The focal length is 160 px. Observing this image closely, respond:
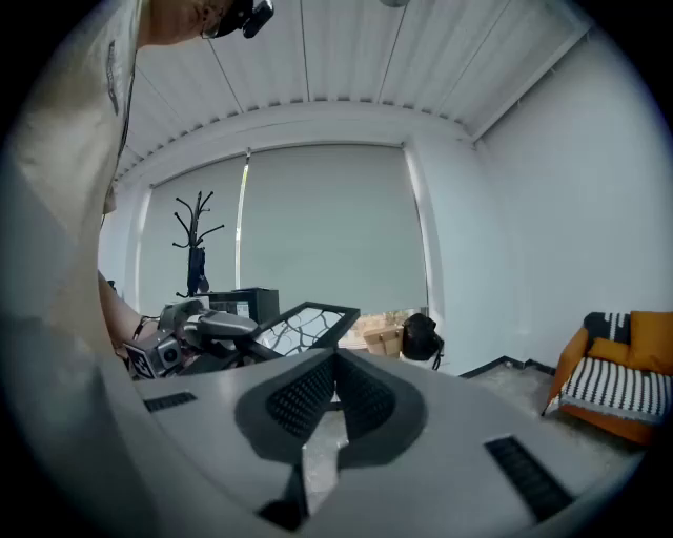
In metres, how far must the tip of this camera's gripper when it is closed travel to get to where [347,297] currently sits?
1.197

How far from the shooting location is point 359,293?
4.238ft

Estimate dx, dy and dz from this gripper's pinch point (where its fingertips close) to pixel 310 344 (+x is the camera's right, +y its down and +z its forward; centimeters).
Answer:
(-2.4, 3.4, 6.2)

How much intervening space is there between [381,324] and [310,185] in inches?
57.19

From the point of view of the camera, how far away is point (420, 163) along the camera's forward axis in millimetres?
1244

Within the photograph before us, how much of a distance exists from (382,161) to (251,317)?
179.5 cm

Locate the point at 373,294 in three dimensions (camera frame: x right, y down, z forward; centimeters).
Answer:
(30.2, 22.6, 129.7)

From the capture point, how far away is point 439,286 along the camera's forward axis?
3.842 ft

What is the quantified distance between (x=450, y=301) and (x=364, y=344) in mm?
821

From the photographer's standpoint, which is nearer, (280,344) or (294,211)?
(280,344)

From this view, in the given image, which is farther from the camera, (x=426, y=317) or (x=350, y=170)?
(x=350, y=170)

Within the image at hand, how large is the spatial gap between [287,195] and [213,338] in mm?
1458

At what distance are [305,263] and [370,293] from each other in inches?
23.59

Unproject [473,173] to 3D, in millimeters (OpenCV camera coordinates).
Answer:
(1468, -1015, 1249)

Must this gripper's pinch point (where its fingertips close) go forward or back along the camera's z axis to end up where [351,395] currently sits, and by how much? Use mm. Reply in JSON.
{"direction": "back", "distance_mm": 23}

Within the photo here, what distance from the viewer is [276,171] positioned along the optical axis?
4.605 feet

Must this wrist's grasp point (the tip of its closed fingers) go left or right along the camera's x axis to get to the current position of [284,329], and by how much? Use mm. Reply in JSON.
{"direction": "left", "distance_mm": 65}

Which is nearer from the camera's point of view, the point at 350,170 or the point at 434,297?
the point at 434,297

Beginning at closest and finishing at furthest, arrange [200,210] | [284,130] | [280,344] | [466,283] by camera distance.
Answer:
[280,344], [200,210], [466,283], [284,130]

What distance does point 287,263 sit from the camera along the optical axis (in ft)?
4.267

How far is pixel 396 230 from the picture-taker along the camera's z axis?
1.369 meters

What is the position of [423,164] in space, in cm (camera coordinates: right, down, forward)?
(79.7, -96.4, 122.1)

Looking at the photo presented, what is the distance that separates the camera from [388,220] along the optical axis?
4.512 ft

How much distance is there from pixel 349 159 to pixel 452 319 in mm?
1771

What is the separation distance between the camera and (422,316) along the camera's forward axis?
1.107m

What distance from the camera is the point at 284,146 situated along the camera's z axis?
4.703 feet

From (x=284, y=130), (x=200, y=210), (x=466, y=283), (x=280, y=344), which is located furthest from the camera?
(x=284, y=130)
